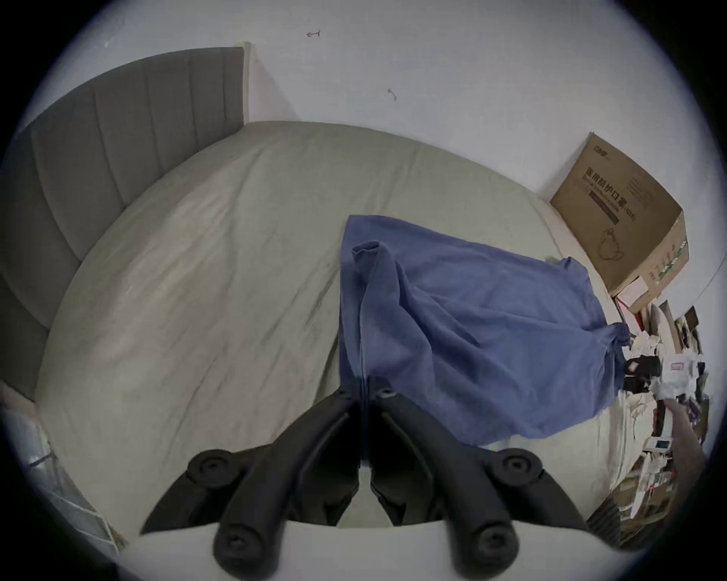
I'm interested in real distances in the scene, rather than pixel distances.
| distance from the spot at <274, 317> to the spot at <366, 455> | 16 centimeters. |
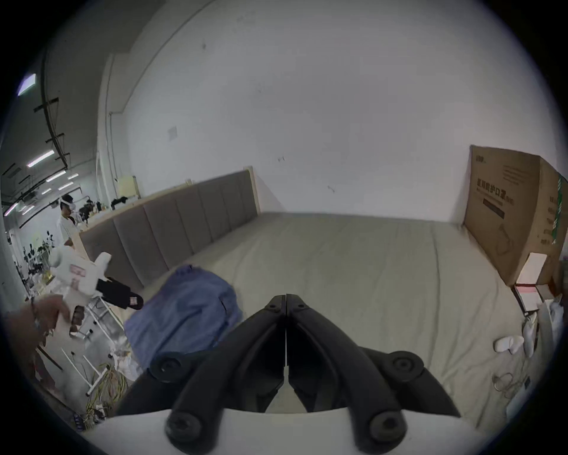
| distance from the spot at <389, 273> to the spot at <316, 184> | 74 centimeters. |
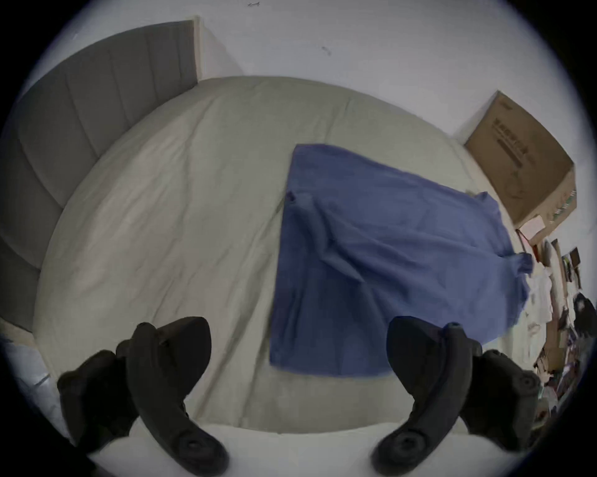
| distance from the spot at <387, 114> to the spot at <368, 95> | 24 centimeters. |
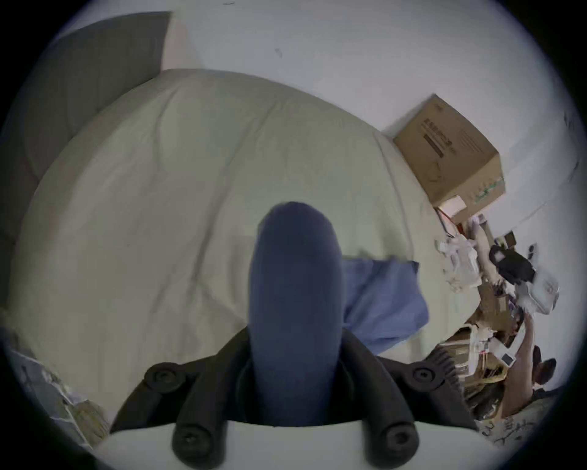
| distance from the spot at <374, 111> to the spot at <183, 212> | 117 centimeters. |
